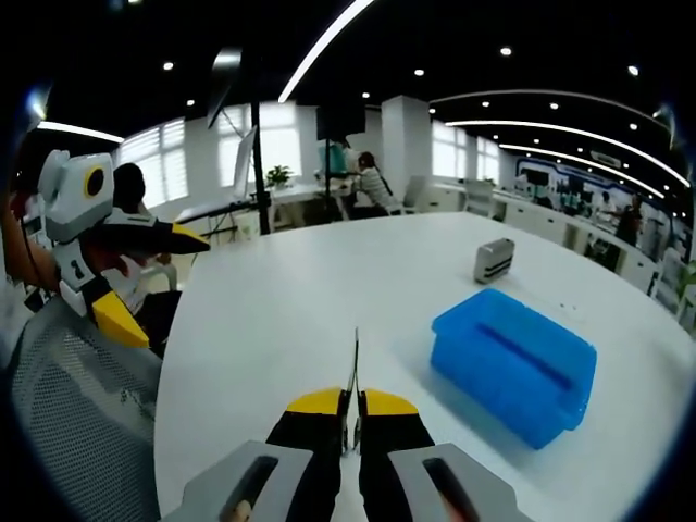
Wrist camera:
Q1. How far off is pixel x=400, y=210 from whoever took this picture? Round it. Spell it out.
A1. two hundred twenty-seven centimetres

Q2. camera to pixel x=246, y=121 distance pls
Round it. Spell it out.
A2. three hundred thirty centimetres

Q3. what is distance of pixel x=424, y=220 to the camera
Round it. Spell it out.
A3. eighty-two centimetres

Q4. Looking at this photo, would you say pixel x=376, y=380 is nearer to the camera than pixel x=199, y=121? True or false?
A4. true

